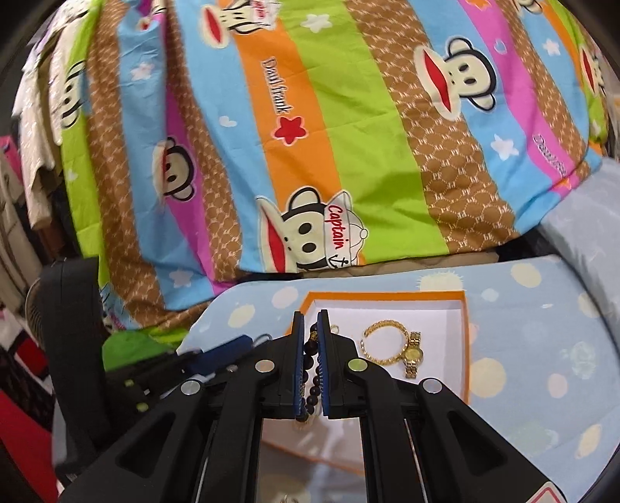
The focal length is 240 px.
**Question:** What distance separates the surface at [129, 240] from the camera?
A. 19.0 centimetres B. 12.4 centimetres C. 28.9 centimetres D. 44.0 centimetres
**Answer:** D

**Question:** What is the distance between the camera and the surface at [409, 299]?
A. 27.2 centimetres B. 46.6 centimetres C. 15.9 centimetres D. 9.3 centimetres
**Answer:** A

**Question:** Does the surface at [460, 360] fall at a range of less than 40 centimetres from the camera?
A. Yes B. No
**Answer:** A

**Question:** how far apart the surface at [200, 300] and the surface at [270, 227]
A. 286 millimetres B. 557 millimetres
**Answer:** A

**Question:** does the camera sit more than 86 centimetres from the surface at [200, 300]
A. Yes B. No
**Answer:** B

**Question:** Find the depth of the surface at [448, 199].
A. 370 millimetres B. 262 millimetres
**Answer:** A

